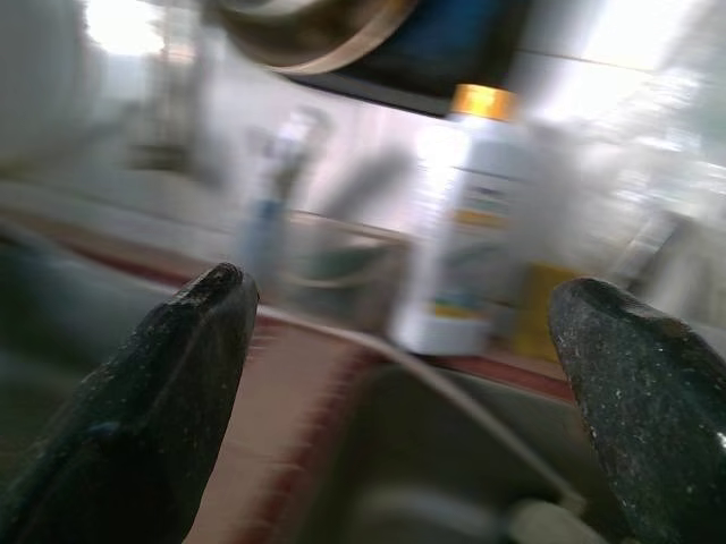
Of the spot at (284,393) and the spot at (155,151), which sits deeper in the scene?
the spot at (155,151)
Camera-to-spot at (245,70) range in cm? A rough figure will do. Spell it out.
forty-eight centimetres
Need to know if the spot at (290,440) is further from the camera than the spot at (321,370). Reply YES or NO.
NO
